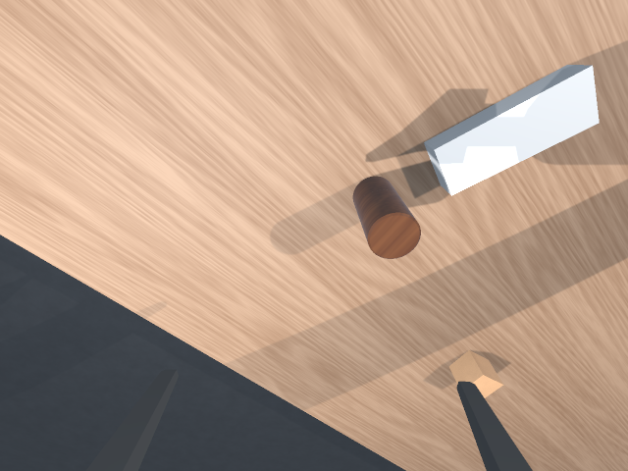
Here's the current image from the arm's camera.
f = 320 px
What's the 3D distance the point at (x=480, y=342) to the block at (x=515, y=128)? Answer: ~9.6 inches
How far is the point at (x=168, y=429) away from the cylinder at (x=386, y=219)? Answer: ~75.6 inches
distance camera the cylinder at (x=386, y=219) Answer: ~7.7 inches
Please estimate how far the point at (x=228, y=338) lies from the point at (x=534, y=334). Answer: ~13.3 inches
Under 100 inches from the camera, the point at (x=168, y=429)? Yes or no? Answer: Yes
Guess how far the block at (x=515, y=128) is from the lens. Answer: ~8.7 inches
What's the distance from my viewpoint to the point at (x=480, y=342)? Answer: ~14.1 inches
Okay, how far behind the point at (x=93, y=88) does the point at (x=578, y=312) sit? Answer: ~4.7 inches
